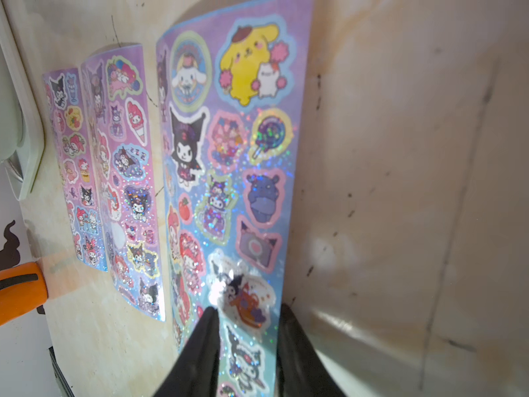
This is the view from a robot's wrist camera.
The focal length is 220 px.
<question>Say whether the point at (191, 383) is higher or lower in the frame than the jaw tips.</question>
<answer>lower</answer>
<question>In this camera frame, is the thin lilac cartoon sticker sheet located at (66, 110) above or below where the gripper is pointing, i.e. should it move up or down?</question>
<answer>up</answer>
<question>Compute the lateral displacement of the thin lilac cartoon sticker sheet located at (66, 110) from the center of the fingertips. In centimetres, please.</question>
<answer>left by 16.1 cm</answer>
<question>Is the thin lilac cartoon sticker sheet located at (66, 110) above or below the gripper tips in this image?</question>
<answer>above</answer>
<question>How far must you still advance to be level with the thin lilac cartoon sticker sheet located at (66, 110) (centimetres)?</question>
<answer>roughly 14.0 cm</answer>
